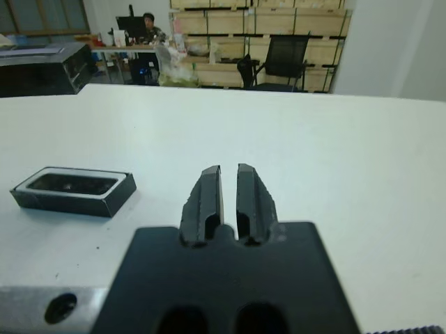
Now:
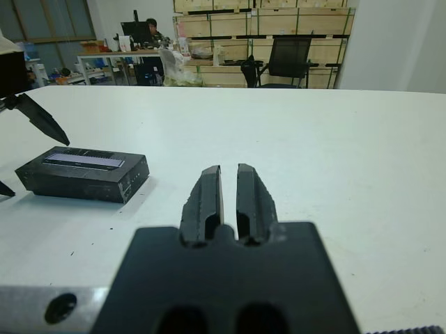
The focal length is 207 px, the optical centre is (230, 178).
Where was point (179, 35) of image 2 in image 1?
[175, 31]
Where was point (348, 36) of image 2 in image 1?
[344, 37]
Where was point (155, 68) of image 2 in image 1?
[150, 63]
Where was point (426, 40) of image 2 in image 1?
[422, 43]
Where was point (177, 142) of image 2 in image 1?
[171, 148]
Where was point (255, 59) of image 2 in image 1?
[251, 58]
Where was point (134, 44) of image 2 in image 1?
[129, 39]
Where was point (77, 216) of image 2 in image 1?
[65, 232]
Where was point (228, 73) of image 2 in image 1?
[224, 71]
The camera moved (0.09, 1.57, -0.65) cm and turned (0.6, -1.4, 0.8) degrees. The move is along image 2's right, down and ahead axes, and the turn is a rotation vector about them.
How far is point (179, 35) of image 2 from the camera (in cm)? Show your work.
Match in image 1: (175, 31)
Lens distortion: small
Corrected for the turn = (175, 31) rotated by (-0.6, 1.4, -0.8) degrees = (179, 36)
Disparity in y = 36 - 35 = 1 px, too small to triangulate
Depth by eye ≈ 262.1 cm
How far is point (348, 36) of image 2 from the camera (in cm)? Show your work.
Match in image 1: (344, 37)
Lens distortion: small
Corrected for the turn = (344, 37) rotated by (-0.6, 1.4, -0.8) degrees = (348, 37)
Disparity in y = 37 - 36 = 1 px, too small to triangulate
Depth by eye ≈ 226.6 cm
